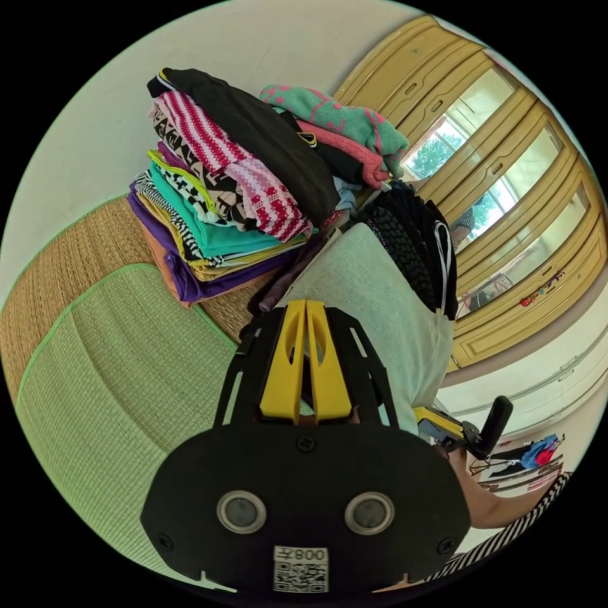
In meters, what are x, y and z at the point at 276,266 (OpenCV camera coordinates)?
(-0.074, -0.106, 0.417)

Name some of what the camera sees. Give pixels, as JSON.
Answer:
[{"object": "clothes stacks", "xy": [234, 190]}, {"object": "green mat", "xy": [120, 380]}]

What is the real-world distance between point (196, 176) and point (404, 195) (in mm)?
598

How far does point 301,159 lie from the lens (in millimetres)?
248

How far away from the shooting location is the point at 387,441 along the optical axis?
4.6 cm

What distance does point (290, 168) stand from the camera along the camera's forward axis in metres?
0.202

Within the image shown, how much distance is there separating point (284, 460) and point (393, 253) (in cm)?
68.1

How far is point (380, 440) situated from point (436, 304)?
72.8 cm

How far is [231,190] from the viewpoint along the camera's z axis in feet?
0.618

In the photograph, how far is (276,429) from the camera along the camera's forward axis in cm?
5.2

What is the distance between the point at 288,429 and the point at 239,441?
0.017 m

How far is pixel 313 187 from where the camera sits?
22.5cm

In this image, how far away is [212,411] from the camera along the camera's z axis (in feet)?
0.914

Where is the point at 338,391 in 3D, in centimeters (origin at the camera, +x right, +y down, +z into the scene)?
(1.3, 3.3, 7.0)

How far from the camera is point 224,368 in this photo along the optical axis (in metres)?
0.325
